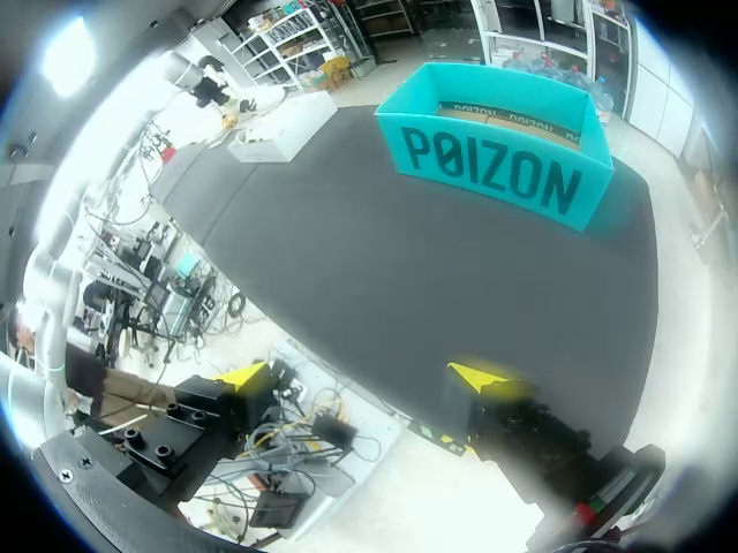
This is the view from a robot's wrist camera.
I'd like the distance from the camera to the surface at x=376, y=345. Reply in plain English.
About 37.1 cm from the camera.
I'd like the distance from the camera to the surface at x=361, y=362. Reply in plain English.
About 37.0 cm from the camera.
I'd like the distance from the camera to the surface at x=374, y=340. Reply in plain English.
About 37.5 cm from the camera.
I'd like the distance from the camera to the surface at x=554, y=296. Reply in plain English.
About 28.5 cm from the camera.
